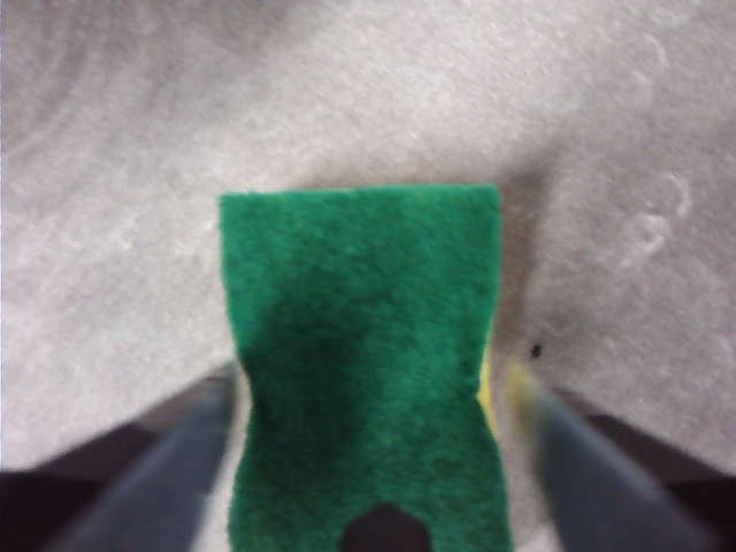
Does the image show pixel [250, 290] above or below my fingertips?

Pixel [250, 290] appears above the fingertips in the image.

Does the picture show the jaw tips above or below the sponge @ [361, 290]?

In the picture, the jaw tips are below the sponge @ [361, 290].

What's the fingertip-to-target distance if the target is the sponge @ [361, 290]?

Distance is 1.1 inches.

